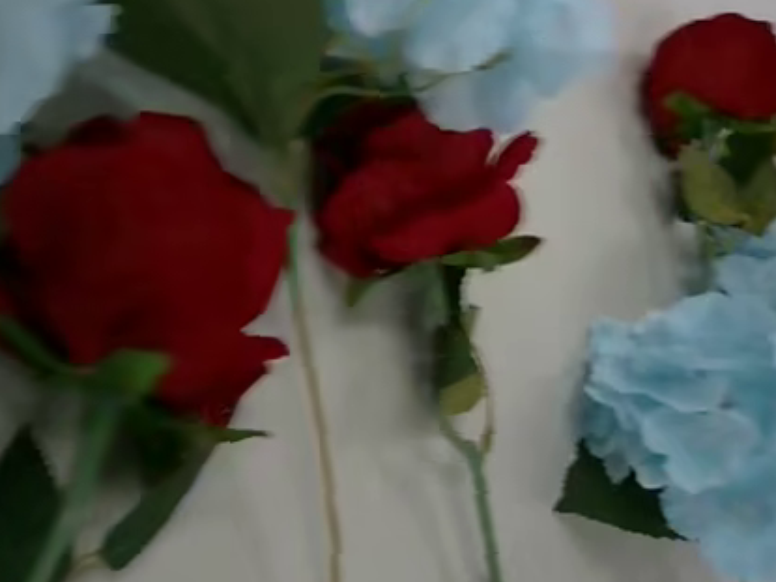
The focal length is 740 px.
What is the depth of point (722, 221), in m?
0.468
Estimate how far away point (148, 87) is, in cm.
24.6
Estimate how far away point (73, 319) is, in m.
0.181
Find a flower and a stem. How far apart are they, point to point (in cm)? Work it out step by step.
Flower: pixel (388, 184), depth ≈ 25.4 cm
Stem: pixel (330, 489), depth ≈ 27.8 cm
Difference in the image plane ≈ 11.1 cm
Depth difference = 27.8 − 25.4 = 2.4 cm
Straight-line distance = √(difference in the image plane² + depth difference²) = √(11.1² + 2.4²) = 11.4 cm
